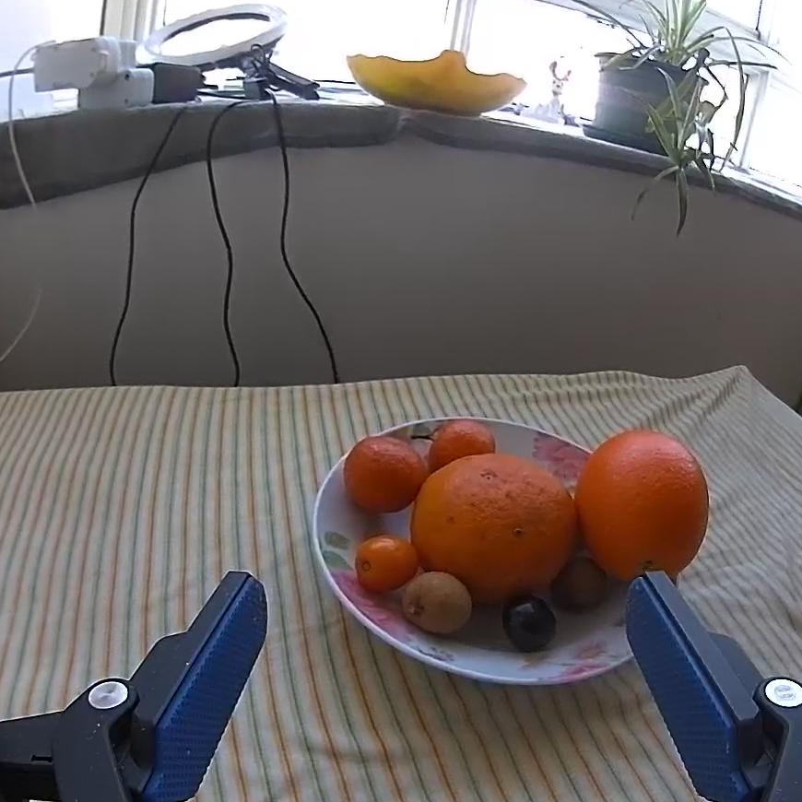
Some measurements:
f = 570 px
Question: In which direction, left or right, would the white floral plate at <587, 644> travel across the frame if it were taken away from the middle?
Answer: Right.

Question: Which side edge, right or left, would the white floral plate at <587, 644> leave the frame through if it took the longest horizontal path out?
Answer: Left.

